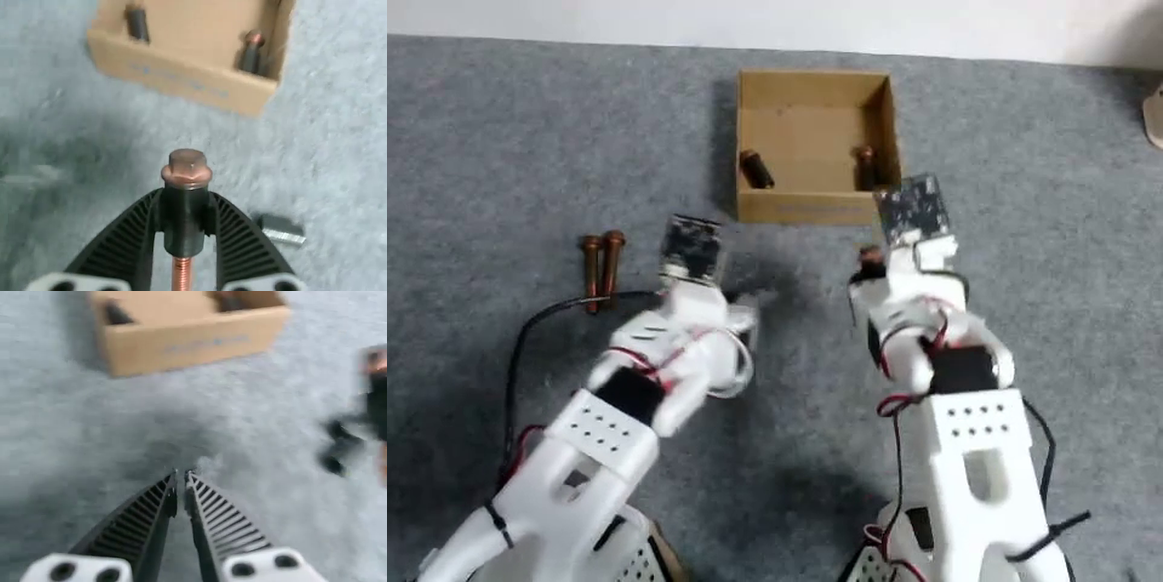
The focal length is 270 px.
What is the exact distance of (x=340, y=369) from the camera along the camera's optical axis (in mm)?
274

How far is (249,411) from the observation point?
0.236 meters

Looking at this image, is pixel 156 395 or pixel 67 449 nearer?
pixel 67 449

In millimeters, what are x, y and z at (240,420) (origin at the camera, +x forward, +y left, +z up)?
(231, -40, 12)

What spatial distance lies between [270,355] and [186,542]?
0.190 m

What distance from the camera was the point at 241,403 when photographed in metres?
0.238

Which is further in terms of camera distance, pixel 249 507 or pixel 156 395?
pixel 156 395

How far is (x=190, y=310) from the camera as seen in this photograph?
274mm

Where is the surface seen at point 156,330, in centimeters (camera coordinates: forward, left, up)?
(20.3, 2.7, 7.7)

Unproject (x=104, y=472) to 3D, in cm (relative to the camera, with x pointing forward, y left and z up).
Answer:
(19.4, 6.3, -2.6)

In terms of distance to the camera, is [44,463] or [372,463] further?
[372,463]

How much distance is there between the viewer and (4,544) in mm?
167

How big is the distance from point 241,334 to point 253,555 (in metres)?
0.208

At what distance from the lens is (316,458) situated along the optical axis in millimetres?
228

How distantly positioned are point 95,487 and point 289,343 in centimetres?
22.7

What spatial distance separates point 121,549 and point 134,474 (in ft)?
0.379

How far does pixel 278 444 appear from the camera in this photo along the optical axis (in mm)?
227

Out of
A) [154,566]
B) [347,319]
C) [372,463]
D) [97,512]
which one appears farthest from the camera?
[347,319]

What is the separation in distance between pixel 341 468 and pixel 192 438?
0.126m

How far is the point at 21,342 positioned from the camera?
0.745ft

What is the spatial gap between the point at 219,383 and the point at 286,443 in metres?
0.077

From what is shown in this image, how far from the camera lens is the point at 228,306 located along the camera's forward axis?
27.3cm

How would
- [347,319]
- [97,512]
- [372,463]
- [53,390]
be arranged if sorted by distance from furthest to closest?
[347,319] > [372,463] > [53,390] > [97,512]
